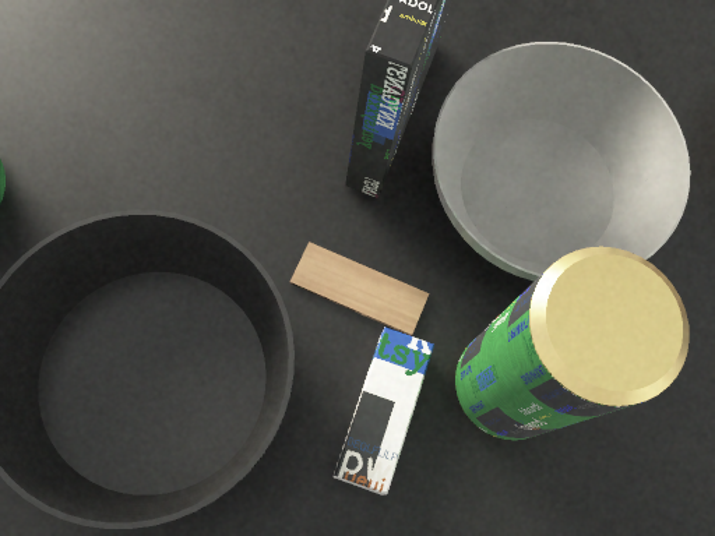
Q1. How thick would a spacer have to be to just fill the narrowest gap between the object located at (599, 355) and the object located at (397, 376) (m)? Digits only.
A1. 0.015

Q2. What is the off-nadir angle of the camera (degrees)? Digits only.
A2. 18

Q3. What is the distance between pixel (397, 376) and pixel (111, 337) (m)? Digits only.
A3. 0.134

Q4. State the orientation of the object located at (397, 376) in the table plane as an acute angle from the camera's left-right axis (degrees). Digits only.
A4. 71

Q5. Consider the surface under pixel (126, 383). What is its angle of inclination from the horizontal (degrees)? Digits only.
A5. 0

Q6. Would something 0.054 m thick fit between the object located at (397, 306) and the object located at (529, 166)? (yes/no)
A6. no

